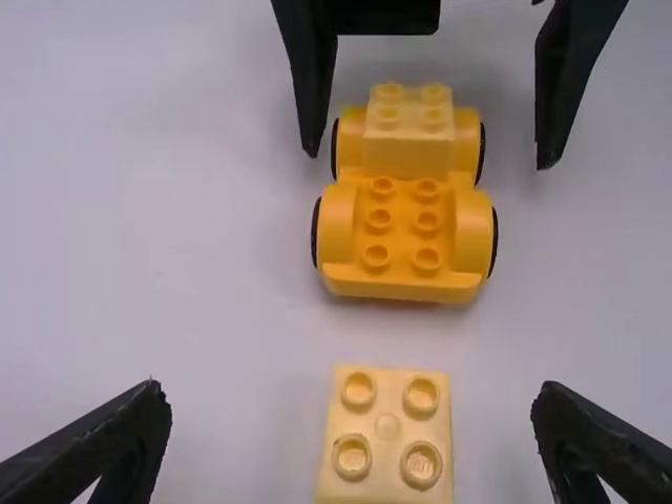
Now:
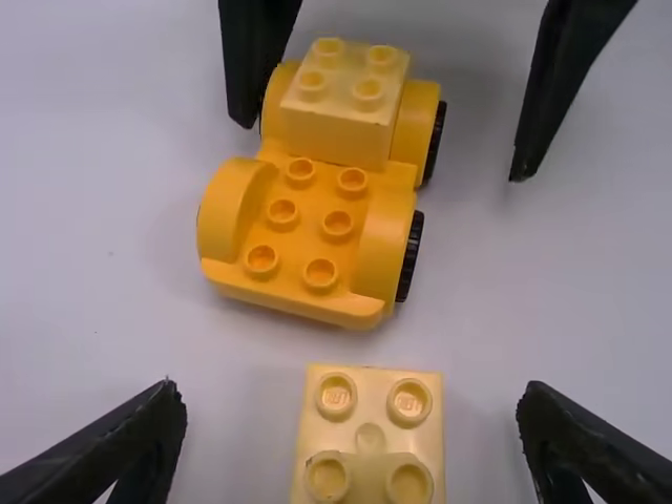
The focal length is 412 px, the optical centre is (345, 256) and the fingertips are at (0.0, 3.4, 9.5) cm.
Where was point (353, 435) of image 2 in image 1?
[373, 423]
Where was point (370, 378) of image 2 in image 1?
[387, 376]
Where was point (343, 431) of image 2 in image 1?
[365, 419]
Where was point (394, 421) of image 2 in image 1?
[408, 412]
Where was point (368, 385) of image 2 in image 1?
[385, 381]
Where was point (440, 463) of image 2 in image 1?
[449, 448]
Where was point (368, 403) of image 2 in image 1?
[386, 396]
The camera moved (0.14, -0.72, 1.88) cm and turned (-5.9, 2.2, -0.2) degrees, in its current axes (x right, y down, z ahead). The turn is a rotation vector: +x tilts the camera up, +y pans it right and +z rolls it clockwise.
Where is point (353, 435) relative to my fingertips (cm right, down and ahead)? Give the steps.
Match in image 1: (373, 423)
Lens distortion: small
With the camera's turn undone = (373, 423) rotated by (5.9, -2.2, 0.2) degrees = (356, 375)
Parallax in y = 375 - 435 = -60 px
Pixels from centre = 375 - 256 = 119 px
Depth = (focal length * move down - pixels from centre * move ahead) / parallax = (412 * (-0.72) - 119 * 1.88) / (-60) = (-296.64 - 223.72) / (-60) = -520.36 / (-60) = 8.7 cm
Right of the camera = (x - centre x) * depth / focal length = (353 - 345) * 8.7 / 412 = 0.2 cm
Down from the camera = (y - centre y) * depth / focal length = (435 - 256) * 8.7 / 412 = 3.8 cm
Offset = (right, down, depth) - fingertips = (0.2, 3.8, 8.7) - (0.0, 3.4, 9.5) = (0.2, 0.4, -0.8) cm
If I closed now, would that point be between the fingertips? yes
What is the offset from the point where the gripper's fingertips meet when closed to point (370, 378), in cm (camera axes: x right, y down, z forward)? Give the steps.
Match in image 1: (387, 376)
Lens distortion: small
With the camera's turn undone = (387, 376) rotated by (5.9, -2.2, 0.2) degrees = (370, 331)
Parallax in y = 331 - 378 = -47 px
Pixels from centre = 331 - 256 = 75 px
Depth = (focal length * move down - pixels from centre * move ahead) / parallax = (412 * (-0.72) - 75 * 1.88) / (-47) = (-296.64 - 141) / (-47) = -437.64 / (-47) = 9.3 cm
Right of the camera = (x - centre x) * depth / focal length = (370 - 345) * 9.3 / 412 = 0.6 cm
Down from the camera = (y - centre y) * depth / focal length = (378 - 256) * 9.3 / 412 = 2.8 cm
Offset = (right, down, depth) - fingertips = (0.6, 2.8, 9.3) - (0.0, 3.4, 9.5) = (0.6, -0.6, -0.2) cm
If I closed now, would that point be between the fingertips? yes
